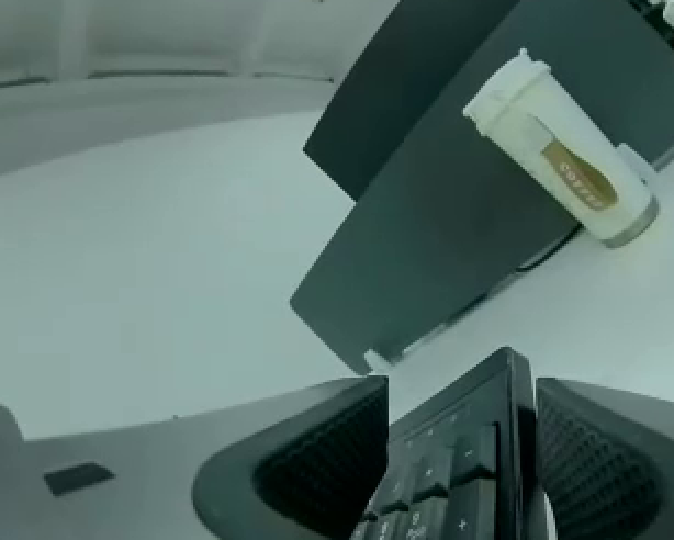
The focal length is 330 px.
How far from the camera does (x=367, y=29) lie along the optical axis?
3.212 metres

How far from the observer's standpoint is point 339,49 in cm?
349.7

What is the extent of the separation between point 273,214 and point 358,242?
66.03 inches

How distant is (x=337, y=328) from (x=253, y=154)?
2009 mm

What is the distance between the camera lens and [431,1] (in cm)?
42.0

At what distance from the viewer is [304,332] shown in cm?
178.4

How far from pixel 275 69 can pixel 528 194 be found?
3759mm

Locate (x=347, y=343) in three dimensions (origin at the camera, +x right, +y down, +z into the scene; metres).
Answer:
(0.020, 0.158, 0.741)

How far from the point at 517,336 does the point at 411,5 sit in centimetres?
53.5

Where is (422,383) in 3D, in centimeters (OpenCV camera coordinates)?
(10.6, 15.4, 43.7)

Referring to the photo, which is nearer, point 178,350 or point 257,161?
point 178,350

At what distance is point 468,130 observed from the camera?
0.359 m

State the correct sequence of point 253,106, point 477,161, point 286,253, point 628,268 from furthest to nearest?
point 253,106
point 286,253
point 477,161
point 628,268

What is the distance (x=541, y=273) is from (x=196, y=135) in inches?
97.96

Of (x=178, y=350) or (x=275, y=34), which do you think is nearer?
(x=178, y=350)

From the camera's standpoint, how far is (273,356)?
1658 millimetres

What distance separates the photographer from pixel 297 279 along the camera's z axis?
1954 millimetres

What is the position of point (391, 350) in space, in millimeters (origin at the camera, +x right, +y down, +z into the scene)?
(102, 160, 662)

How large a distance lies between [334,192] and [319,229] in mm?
419

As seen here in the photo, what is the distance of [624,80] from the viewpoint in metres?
0.212

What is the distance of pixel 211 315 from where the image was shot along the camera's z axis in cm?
166.4

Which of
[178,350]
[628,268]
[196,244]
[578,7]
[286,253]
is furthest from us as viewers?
[286,253]

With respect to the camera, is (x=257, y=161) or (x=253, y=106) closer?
(x=257, y=161)
